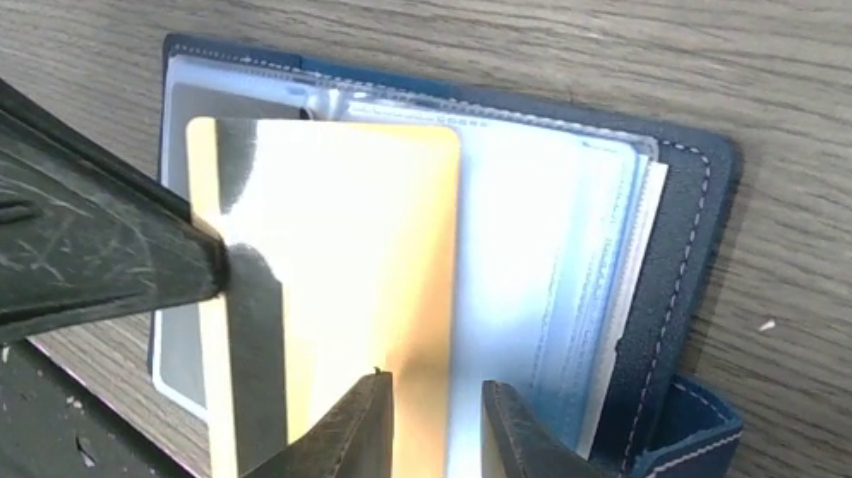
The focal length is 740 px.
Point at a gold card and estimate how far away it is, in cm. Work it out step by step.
Position in the image: (326, 196)
Endpoints: (200, 311), (450, 322)
Span in pixels = √((450 − 200)² + (322 − 311)²) = 250 px
Physical span ≈ 5.5 cm
Depth = focal length × physical span / span in pixels = 740 × 5.5 / 250 = 16.3 cm
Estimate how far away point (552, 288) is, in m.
0.139
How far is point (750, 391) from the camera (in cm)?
12.9
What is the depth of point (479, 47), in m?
0.155
